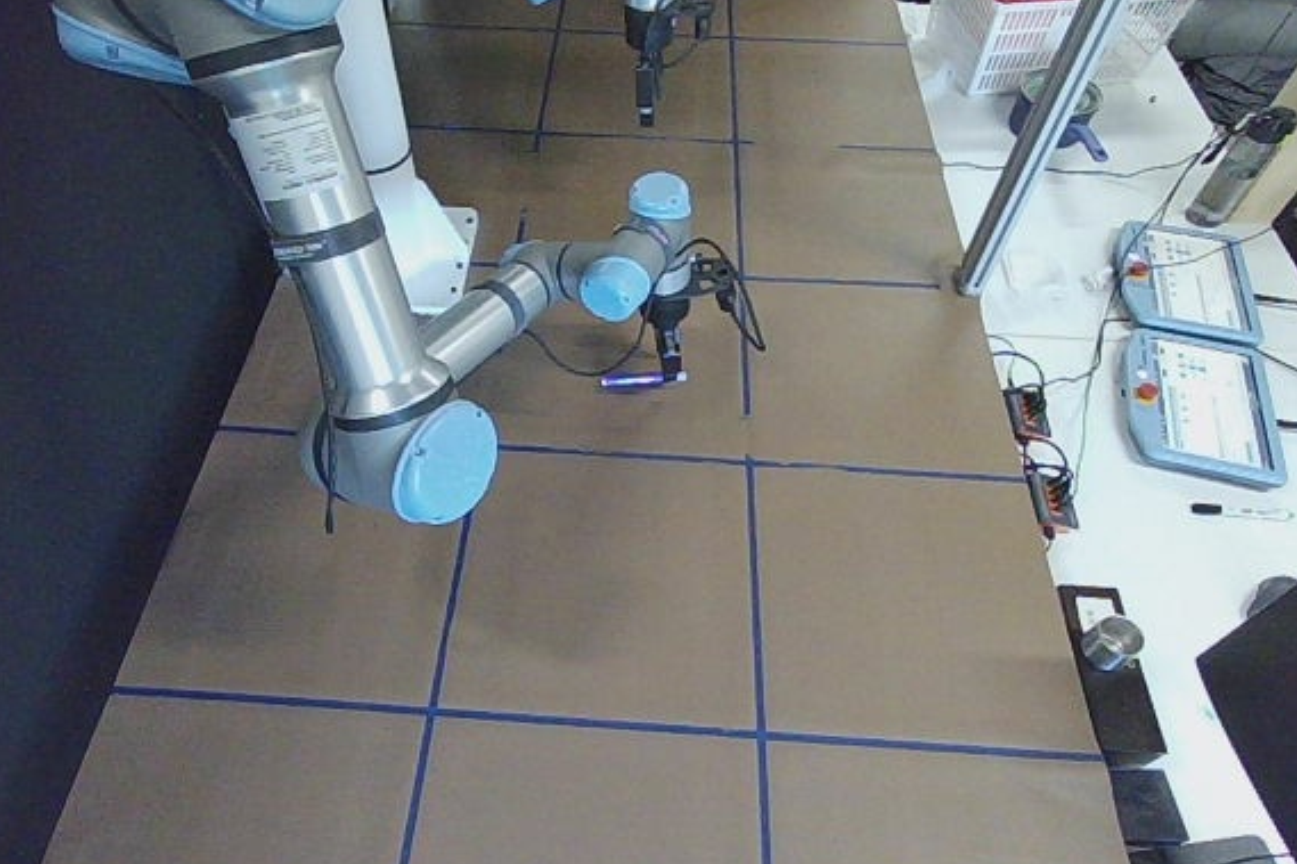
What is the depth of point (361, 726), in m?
1.014
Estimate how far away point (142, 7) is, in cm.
60.6
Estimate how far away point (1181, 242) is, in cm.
165.9
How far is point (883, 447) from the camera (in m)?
1.256
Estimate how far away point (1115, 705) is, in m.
1.066
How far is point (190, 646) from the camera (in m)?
1.068
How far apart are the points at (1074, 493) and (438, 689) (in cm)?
99.4
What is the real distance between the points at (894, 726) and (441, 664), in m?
0.559
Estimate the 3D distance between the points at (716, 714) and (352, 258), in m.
0.674
